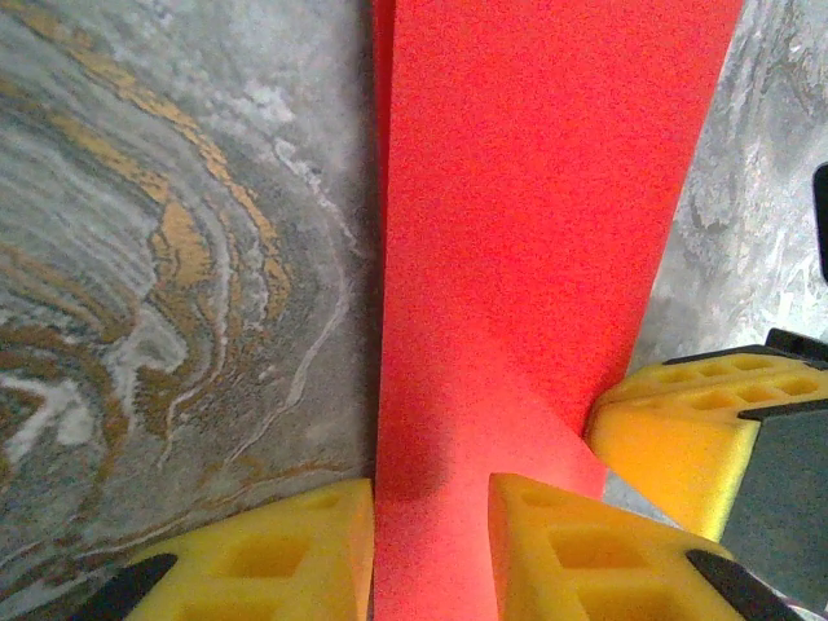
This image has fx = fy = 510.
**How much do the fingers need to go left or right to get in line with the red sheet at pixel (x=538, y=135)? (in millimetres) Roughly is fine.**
right 20

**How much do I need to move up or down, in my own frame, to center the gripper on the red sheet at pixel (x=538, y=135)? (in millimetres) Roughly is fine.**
up 61

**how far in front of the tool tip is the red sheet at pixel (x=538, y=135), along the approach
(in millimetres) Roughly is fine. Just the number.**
27

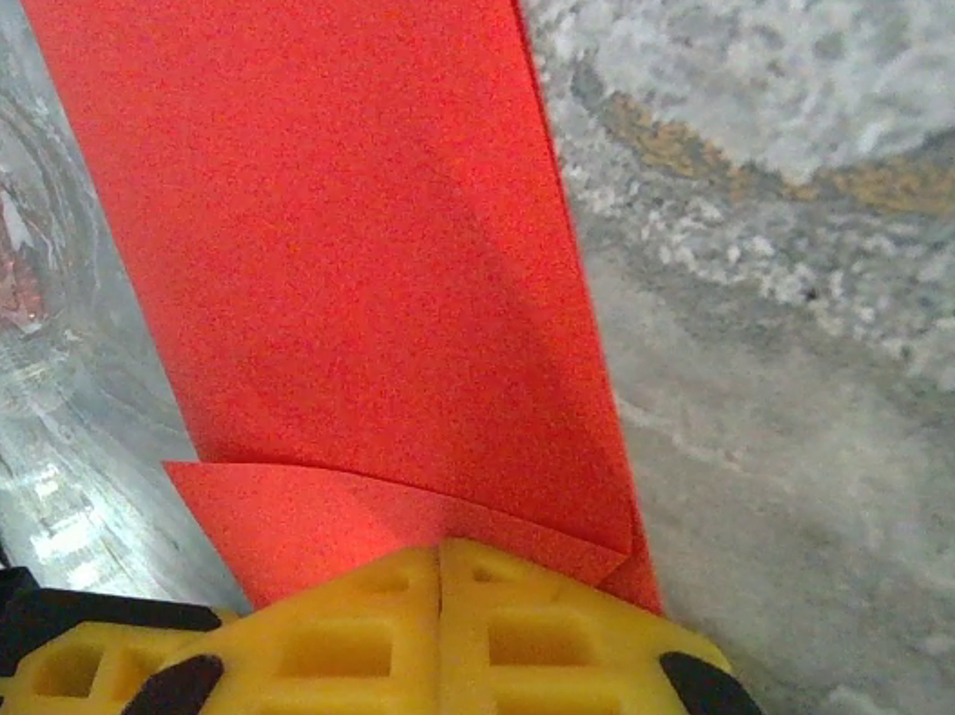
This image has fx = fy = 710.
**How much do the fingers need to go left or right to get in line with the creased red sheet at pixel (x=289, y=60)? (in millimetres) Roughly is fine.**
left 18

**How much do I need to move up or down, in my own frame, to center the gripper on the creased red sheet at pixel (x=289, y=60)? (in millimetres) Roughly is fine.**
up 63

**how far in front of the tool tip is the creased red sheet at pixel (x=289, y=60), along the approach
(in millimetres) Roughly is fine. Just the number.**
20

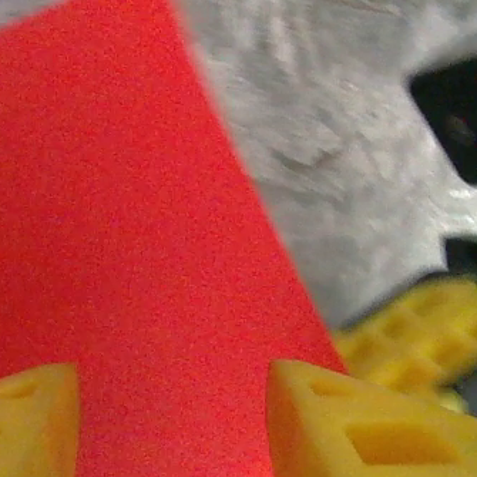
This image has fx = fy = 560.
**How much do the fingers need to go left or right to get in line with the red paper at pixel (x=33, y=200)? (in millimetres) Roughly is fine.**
left 27

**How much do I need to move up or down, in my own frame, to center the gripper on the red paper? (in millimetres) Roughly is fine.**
up 21

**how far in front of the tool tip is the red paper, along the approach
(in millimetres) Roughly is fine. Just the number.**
28

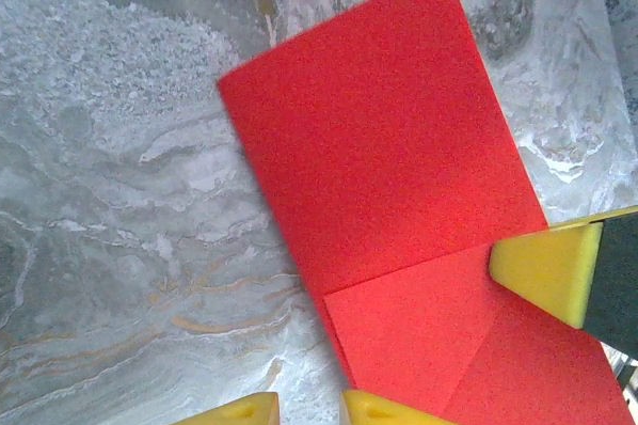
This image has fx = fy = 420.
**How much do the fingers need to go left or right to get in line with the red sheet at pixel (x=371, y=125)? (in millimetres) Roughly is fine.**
right 25

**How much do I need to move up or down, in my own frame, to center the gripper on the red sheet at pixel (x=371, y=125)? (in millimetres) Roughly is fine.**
up 47

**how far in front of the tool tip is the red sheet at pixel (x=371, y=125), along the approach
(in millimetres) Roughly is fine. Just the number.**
104

